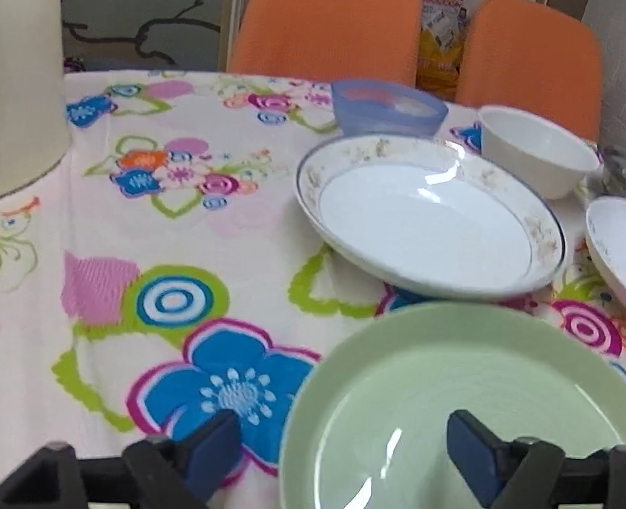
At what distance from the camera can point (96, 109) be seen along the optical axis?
39.8cm

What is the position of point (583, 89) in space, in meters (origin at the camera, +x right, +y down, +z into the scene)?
(0.612, -0.403, 0.889)

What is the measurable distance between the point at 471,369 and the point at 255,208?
168 mm

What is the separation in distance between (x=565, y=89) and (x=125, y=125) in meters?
0.93

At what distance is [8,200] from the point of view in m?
0.28

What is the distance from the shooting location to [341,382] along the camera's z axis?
0.17 meters

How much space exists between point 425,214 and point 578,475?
0.784ft

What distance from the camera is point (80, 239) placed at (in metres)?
0.25

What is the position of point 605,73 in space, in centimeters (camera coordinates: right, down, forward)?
(81.5, -54.7, 105.5)

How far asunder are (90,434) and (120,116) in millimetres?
312

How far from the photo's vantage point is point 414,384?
7.13 inches

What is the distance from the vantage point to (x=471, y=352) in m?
0.20

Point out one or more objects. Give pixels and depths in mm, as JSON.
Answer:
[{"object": "desk", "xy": [34, 297], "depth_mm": 211}]

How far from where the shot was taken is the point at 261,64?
2.834 feet

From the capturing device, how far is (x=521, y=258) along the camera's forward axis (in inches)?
10.70

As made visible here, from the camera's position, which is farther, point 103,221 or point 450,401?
point 103,221

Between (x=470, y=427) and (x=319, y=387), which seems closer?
(x=470, y=427)

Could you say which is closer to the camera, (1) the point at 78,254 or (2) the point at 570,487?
(2) the point at 570,487
